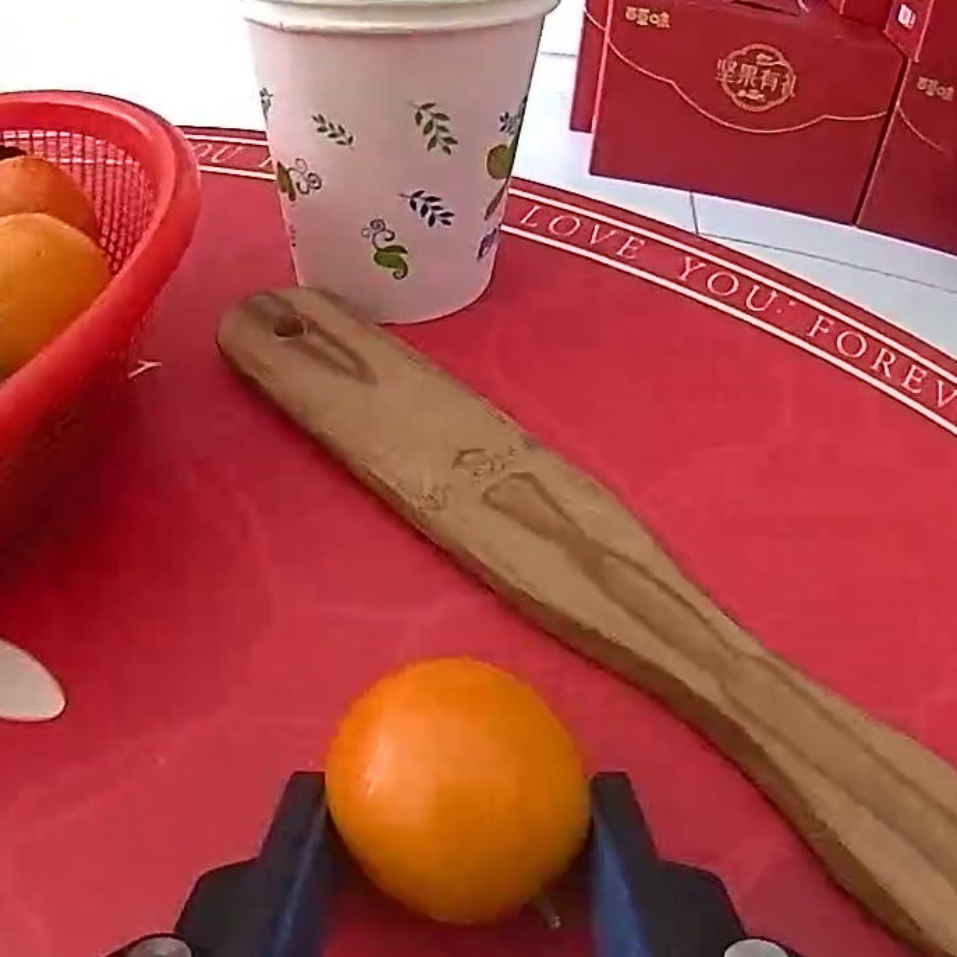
* **depth to the long wooden stick (cm):** 12.0
* **the fruit at 454,777 grasp width (cm):** 3.4
* **depth at the fruit at 454,777 (cm):** 10.1
* **direct distance the long wooden stick at 904,833–the fruit at 454,777 (cm):** 7.6
